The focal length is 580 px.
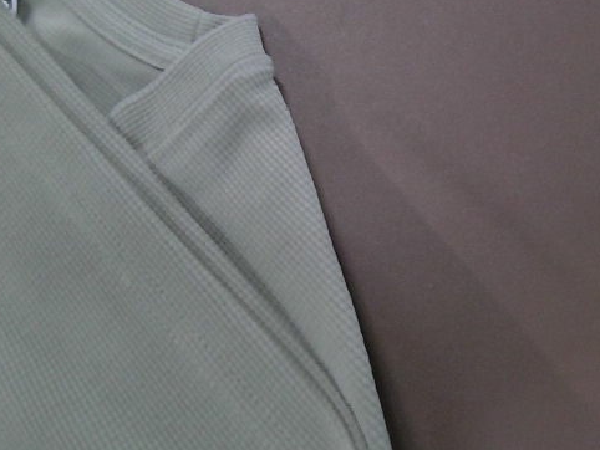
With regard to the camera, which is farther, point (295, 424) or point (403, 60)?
point (403, 60)

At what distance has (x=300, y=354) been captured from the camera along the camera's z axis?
17.6cm

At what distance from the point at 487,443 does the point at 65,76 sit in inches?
7.56

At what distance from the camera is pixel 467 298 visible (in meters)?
0.183

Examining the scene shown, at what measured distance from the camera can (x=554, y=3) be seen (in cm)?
18.7

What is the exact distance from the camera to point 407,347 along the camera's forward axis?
0.185m

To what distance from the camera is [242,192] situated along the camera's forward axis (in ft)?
0.647

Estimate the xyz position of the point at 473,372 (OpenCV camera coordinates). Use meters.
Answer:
(0.055, 0.047, 0.180)

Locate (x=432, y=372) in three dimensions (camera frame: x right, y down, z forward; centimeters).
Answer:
(4.3, 4.7, 18.2)

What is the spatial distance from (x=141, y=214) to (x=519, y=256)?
12.4 centimetres

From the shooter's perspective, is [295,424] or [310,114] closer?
[295,424]

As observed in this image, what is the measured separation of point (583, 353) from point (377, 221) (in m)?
0.076

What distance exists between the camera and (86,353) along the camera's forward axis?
0.194 metres

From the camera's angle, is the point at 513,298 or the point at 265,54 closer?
the point at 513,298

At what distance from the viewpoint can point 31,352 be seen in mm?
199

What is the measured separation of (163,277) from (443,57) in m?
0.118

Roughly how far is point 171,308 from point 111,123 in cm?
7.1

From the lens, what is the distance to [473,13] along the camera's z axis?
192 mm

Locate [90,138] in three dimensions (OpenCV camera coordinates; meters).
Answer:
(-0.073, -0.030, 0.206)

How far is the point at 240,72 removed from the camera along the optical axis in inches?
7.92
